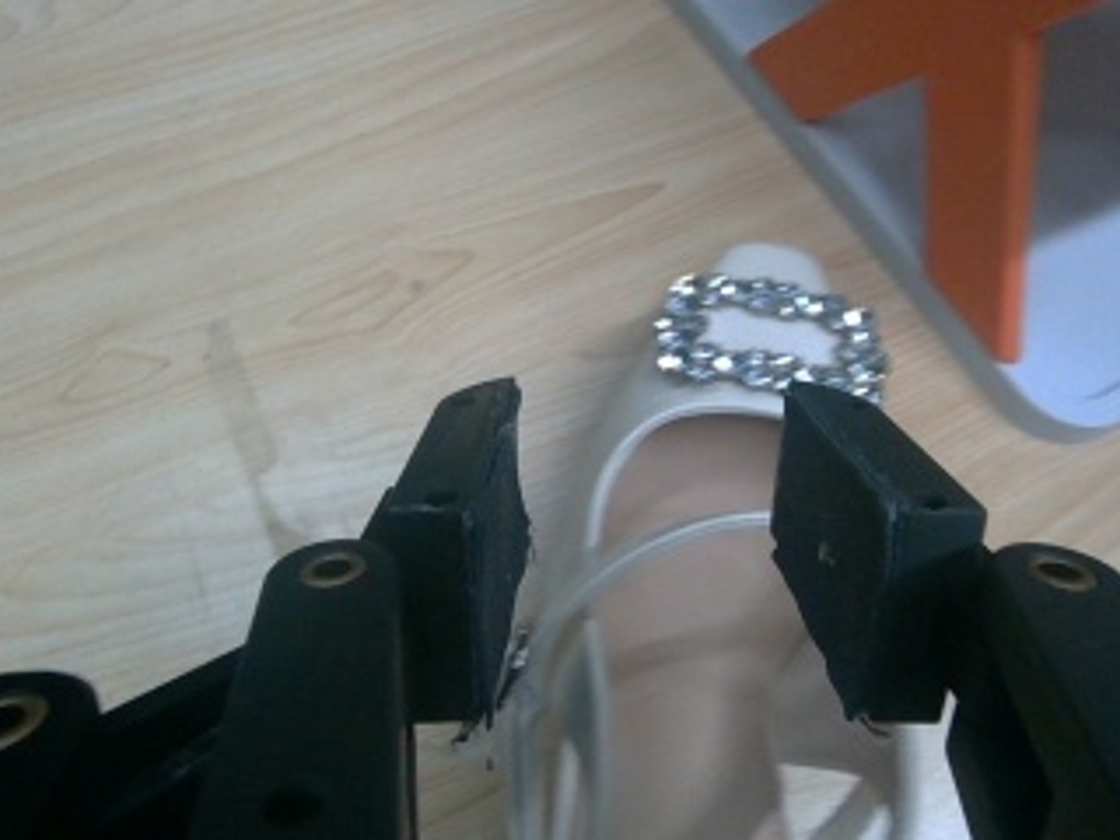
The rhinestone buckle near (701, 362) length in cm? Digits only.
5.7
